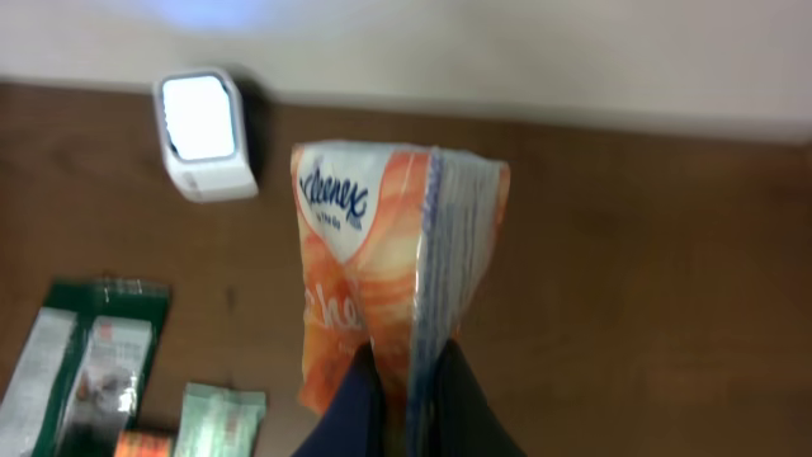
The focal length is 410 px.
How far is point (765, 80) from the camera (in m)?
0.482
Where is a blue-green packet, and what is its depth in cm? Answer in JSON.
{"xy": [223, 413], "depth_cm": 42.5}
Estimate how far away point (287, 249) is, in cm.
49.5
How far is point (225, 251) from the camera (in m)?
0.492
